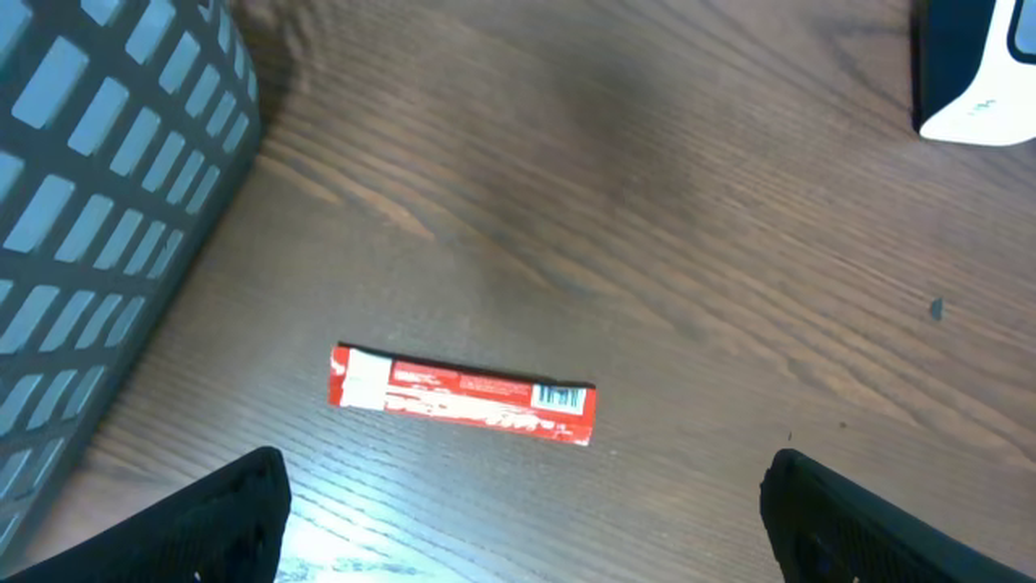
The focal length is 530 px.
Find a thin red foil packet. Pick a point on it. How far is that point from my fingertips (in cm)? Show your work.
Where the fingertips would meet: at (516, 478), depth ≈ 9.5 cm
Thin red foil packet: at (465, 394), depth ≈ 31.6 cm
Forward = object depth - fingertip depth = 31.6 - 9.5 = 22.1 cm
Right of the fingertips ≈ -3.3 cm
Down from the fingertips ≈ 2.7 cm
Total distance = sqrt(forward^2 + right^2 + down^2) = sqrt(22.1^2 + (-3.3)^2 + 2.7^2) = 22.5 cm
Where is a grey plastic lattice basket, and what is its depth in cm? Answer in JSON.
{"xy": [97, 193], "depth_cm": 19.8}
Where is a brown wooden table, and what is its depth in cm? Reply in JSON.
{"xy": [680, 211], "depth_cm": 35.0}
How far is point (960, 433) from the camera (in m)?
0.351
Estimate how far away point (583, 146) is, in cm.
34.8
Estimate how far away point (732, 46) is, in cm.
37.1
